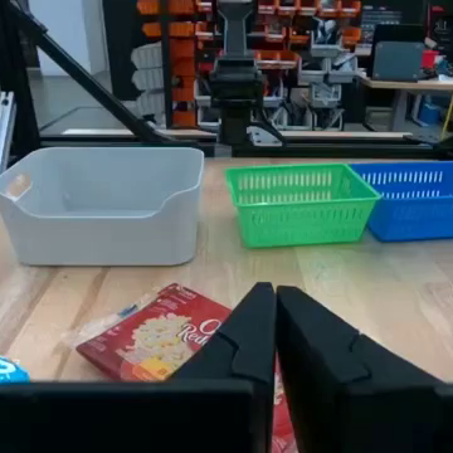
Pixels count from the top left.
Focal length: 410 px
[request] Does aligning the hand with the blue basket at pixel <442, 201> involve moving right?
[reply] Yes.
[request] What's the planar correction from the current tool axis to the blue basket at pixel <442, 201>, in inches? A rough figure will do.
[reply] right: 8; down: 3
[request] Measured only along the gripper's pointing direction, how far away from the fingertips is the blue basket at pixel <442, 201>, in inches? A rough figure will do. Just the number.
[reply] 12
